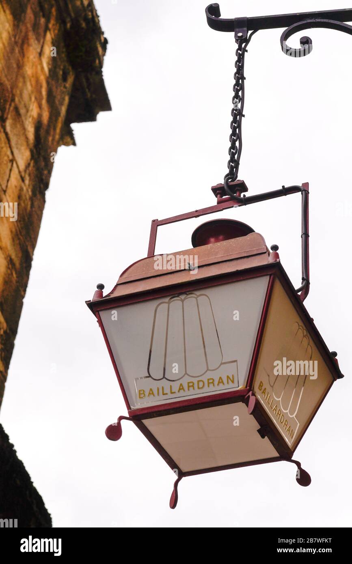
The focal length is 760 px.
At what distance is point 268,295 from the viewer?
3.00 meters

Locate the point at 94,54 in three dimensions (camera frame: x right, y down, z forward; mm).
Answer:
(-578, -1613, 5355)

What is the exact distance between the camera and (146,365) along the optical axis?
310 cm

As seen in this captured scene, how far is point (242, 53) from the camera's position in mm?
4309

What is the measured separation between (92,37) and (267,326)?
3.12m

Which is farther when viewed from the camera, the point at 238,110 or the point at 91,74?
the point at 91,74

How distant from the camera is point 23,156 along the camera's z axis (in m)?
4.46

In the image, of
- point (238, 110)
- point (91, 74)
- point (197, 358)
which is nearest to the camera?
point (197, 358)

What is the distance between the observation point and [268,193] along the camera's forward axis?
12.2ft

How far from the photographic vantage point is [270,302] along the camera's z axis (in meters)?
3.01

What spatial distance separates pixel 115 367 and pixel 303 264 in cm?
96

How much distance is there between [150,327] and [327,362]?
0.85 metres

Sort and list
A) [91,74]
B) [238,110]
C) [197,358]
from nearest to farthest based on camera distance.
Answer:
[197,358]
[238,110]
[91,74]

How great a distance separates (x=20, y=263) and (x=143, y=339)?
59.1 inches

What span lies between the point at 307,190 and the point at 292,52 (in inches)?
39.7

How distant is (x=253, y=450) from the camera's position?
3.14 meters

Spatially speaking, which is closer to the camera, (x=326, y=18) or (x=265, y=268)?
(x=265, y=268)

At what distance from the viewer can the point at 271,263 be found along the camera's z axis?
3031 millimetres

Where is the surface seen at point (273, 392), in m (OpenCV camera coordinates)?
(0.39, 0.44, 3.01)

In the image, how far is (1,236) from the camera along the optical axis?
417cm

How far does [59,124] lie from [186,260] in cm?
225

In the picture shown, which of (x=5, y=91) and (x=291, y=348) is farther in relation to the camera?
(x=5, y=91)

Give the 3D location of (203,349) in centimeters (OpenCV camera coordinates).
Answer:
(11, 27, 303)
